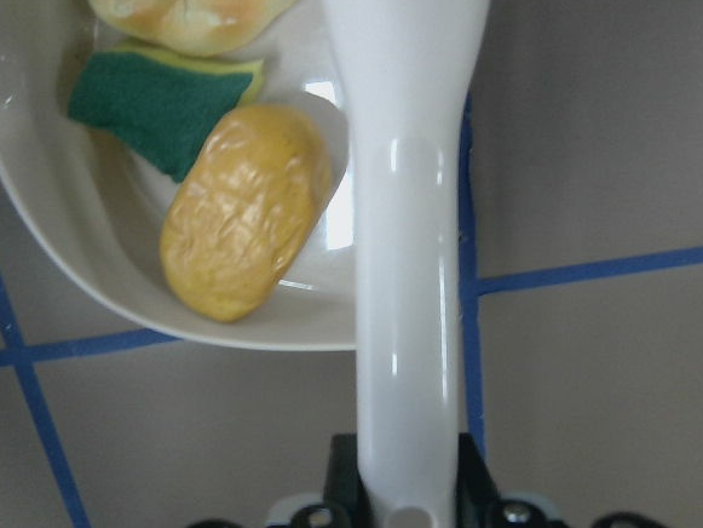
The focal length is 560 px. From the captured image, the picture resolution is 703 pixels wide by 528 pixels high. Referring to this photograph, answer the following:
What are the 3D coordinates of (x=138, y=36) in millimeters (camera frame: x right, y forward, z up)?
(-92, 242, 98)

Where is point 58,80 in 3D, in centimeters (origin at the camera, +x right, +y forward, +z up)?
(-13.0, 25.0, 8.1)

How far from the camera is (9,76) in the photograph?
0.247 metres

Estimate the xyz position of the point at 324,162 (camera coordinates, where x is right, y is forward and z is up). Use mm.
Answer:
(-11, 236, 43)

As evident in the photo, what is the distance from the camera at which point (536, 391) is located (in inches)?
12.64

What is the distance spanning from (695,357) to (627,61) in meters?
0.175

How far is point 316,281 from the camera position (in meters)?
0.288

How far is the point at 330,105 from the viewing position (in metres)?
0.259

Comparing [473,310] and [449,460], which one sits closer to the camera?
[449,460]

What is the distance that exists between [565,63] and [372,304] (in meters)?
0.198

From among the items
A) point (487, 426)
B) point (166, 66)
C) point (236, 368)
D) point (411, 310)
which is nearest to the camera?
point (411, 310)

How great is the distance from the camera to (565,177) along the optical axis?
27.9cm

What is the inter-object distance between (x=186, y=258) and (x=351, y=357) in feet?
0.372

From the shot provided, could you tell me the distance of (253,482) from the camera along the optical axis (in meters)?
0.334

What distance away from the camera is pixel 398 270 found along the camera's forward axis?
0.387ft

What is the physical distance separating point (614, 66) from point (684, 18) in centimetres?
3.8

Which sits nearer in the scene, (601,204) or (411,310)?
(411,310)

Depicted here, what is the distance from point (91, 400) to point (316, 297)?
13.9cm

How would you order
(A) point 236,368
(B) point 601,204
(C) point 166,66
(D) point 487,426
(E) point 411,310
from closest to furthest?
(E) point 411,310 → (C) point 166,66 → (B) point 601,204 → (A) point 236,368 → (D) point 487,426

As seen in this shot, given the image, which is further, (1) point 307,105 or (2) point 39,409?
(2) point 39,409

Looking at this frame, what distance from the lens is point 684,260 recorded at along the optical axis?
0.298 meters

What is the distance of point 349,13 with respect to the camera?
4.51 inches

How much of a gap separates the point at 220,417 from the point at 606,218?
23.6cm
